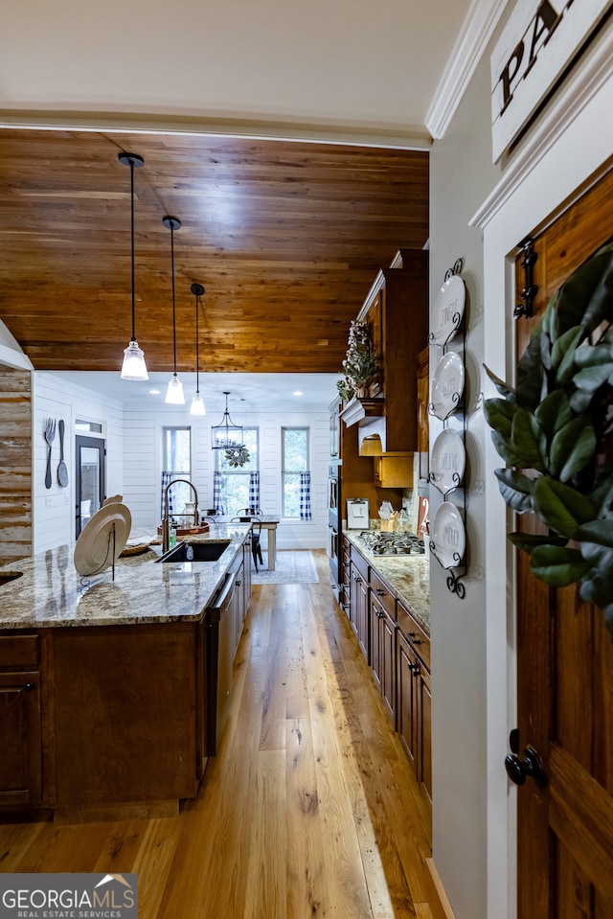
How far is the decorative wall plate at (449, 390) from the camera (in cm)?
130.2
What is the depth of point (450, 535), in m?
1.30
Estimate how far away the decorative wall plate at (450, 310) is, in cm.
130.7
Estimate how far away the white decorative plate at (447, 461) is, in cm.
131.1
